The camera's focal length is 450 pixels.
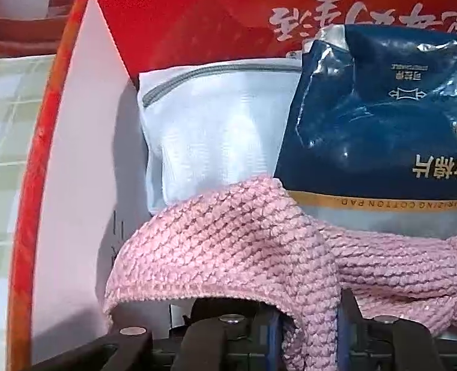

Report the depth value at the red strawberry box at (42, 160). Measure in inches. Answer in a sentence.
The distance between the lens and the red strawberry box at (42, 160) is 5.8 inches.
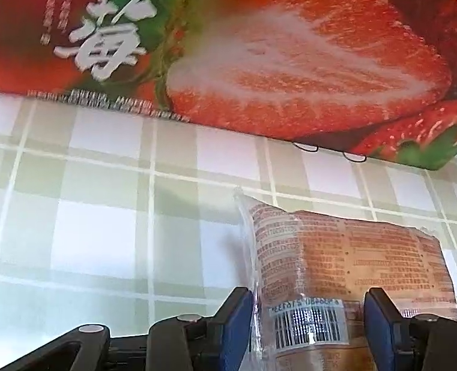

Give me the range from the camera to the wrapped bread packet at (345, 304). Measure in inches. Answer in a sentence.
Relative to the camera, the wrapped bread packet at (345, 304) sits at a depth of 5.7 inches.
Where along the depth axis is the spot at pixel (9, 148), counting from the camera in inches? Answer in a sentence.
The estimated depth of the spot at pixel (9, 148) from the camera is 7.5 inches.
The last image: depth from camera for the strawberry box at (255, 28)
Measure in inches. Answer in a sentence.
The depth at the strawberry box at (255, 28) is 7.6 inches.
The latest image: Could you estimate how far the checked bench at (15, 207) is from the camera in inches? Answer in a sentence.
The range from the camera to the checked bench at (15, 207) is 6.9 inches.
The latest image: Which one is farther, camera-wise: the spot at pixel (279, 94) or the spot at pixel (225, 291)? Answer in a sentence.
Of the spot at pixel (279, 94) and the spot at pixel (225, 291), the one with the larger depth is the spot at pixel (279, 94).
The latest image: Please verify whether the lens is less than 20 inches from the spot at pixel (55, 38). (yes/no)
Yes
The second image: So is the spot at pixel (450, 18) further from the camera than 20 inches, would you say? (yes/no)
No
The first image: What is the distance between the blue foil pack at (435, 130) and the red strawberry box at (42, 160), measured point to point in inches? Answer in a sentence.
distance from the blue foil pack at (435, 130) to the red strawberry box at (42, 160) is roughly 5.8 inches
